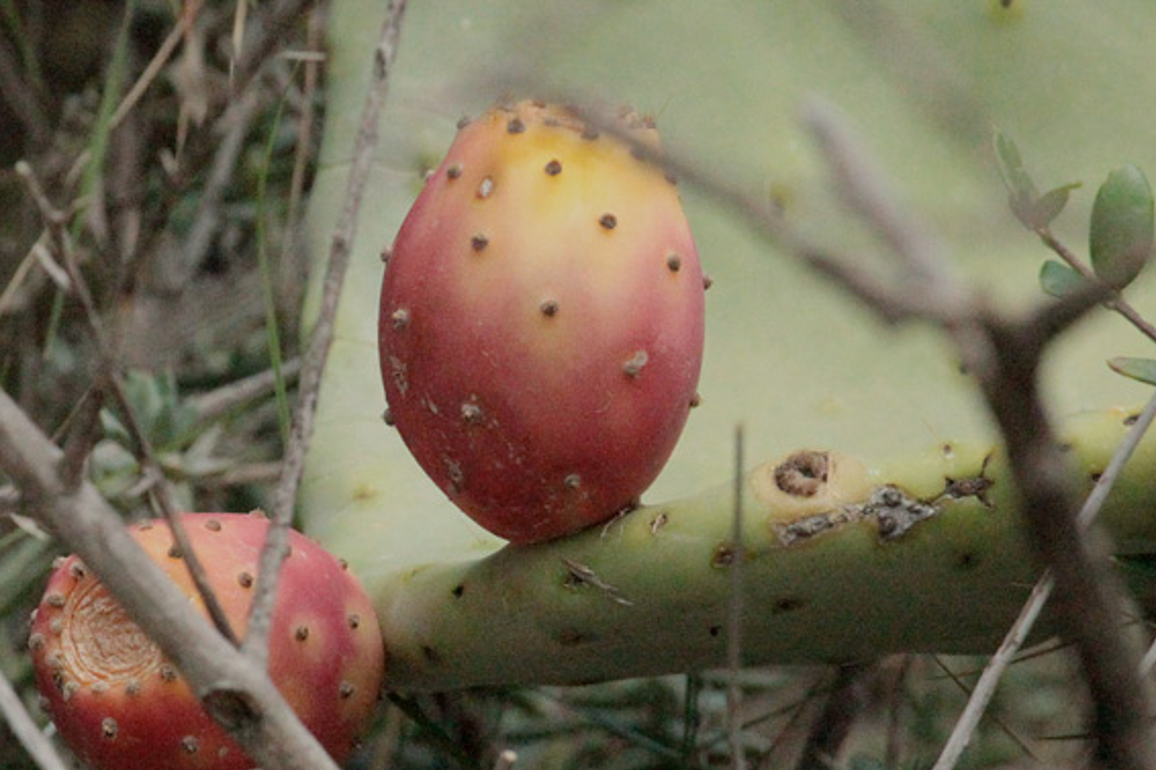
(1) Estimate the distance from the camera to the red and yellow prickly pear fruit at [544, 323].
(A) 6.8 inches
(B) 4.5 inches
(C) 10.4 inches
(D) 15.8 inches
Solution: D
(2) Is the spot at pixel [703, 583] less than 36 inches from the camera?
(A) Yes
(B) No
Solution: A
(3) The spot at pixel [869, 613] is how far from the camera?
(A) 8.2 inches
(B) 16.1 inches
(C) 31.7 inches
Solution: B
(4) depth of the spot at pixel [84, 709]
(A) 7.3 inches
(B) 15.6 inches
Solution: B
